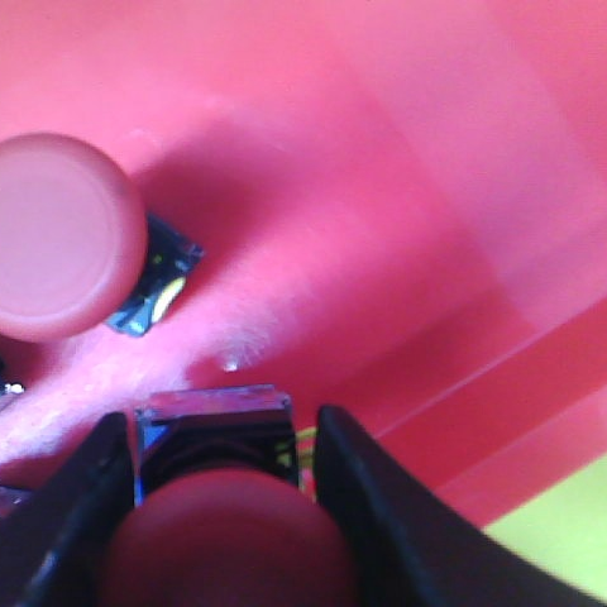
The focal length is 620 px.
Question: Checking alignment with the yellow strip seen at (570,530): does the arm go left or right?
Answer: right

Question: The yellow strip seen at (570,530): still ahead of the fingertips after they advance 8 cm in the direction they face? (Y/N)
Answer: N

